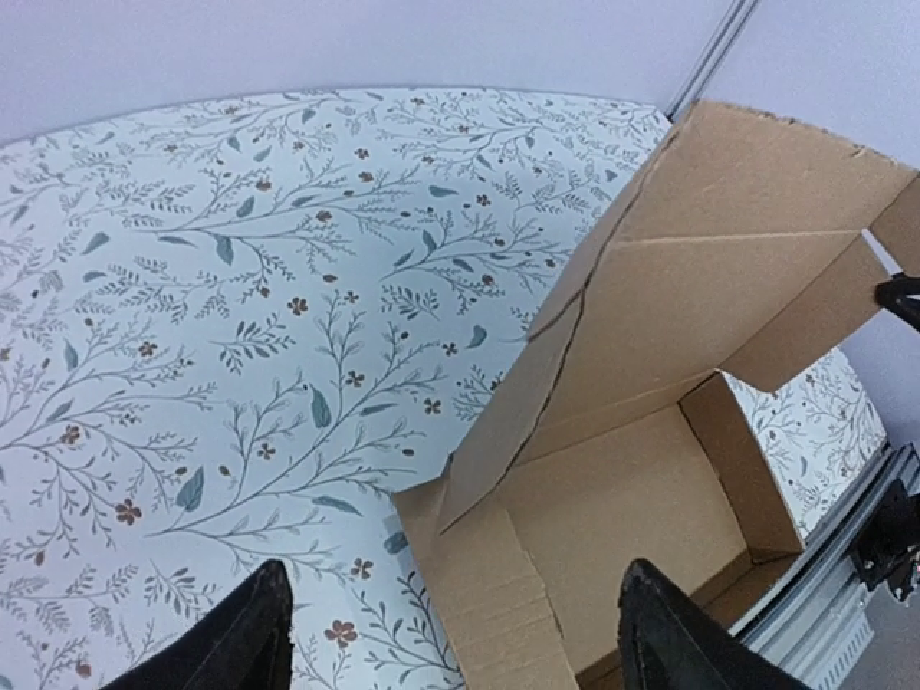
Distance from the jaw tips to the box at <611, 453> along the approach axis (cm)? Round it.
About 25cm, forward only.
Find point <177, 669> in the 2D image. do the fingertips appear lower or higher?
In the 2D image, the fingertips appear higher than point <177, 669>.
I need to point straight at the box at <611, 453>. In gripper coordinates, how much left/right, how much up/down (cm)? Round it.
Shift 13cm right and 16cm down.
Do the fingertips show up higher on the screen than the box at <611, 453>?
No.
